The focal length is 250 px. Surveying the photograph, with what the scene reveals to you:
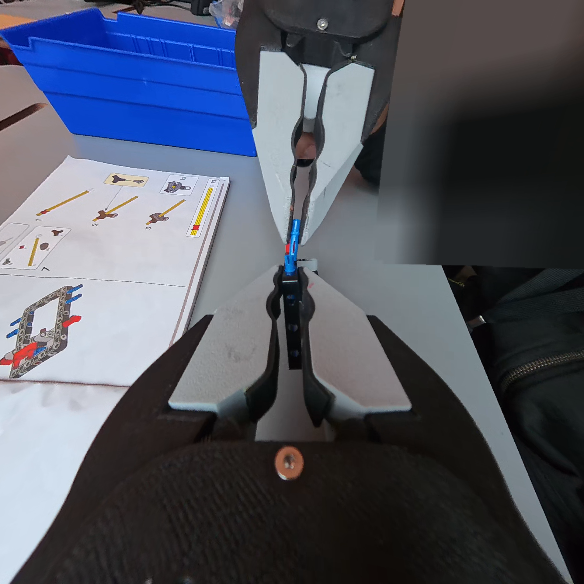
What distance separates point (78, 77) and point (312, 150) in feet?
1.044

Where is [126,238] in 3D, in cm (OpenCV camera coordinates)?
(-16.2, -5.3, 23.9)

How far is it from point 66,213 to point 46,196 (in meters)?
0.040

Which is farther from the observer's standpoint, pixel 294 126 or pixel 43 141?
pixel 43 141

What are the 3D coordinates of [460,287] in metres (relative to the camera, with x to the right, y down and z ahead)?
(0.277, -0.007, 0.403)

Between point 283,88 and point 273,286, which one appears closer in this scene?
point 273,286

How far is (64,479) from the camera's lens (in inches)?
5.09

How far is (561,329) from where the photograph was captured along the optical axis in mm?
199

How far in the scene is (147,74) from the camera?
0.937ft

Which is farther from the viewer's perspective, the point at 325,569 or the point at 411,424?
the point at 411,424

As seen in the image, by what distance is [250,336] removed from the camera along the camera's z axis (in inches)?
3.37

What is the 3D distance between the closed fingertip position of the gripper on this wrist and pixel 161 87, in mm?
315

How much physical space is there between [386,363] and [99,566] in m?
0.073

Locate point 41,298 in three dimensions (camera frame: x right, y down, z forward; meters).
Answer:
(-0.196, 0.005, 0.192)

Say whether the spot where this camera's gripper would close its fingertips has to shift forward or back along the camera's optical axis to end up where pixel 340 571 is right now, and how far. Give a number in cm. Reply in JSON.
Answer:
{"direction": "back", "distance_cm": 11.5}

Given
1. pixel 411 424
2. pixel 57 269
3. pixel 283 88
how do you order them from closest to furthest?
pixel 411 424 < pixel 283 88 < pixel 57 269

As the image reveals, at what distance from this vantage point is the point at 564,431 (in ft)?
0.592

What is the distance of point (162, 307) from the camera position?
0.654 feet

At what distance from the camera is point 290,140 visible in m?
0.134

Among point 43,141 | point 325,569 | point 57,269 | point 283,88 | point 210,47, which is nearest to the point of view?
point 325,569

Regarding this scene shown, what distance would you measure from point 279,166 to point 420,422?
131 mm

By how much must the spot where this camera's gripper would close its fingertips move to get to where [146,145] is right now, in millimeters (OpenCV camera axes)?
(-209, -196, 201)

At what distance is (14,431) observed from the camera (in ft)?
0.454

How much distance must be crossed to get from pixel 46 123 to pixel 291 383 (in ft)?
1.685

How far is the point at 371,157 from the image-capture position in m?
0.307

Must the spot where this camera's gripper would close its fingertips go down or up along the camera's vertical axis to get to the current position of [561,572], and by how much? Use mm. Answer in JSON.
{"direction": "down", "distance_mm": 169}
